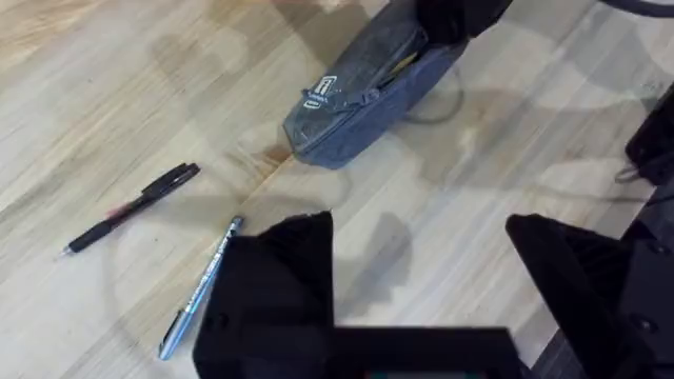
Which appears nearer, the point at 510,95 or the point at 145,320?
the point at 145,320

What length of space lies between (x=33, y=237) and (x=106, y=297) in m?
0.08

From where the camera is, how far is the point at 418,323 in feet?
1.33

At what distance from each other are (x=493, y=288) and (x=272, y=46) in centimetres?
35.8

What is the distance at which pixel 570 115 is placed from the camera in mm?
479

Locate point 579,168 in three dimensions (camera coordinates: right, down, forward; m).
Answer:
(0.304, -0.030, 0.475)

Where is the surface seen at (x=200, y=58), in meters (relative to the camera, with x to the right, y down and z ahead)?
(-0.133, -0.134, 0.382)

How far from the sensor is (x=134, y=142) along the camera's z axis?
1.183 ft

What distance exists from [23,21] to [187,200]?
21.8 centimetres

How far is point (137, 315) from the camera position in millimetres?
347

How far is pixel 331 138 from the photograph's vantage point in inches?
13.23

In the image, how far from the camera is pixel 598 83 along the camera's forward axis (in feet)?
1.62

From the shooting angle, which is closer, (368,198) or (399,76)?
(399,76)

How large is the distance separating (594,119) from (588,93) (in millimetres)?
35

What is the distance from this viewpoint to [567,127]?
477mm

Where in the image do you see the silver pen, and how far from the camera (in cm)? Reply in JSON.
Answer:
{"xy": [200, 286], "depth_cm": 35.8}

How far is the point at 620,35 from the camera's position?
0.51 m

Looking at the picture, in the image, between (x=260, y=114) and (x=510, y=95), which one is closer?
(x=260, y=114)
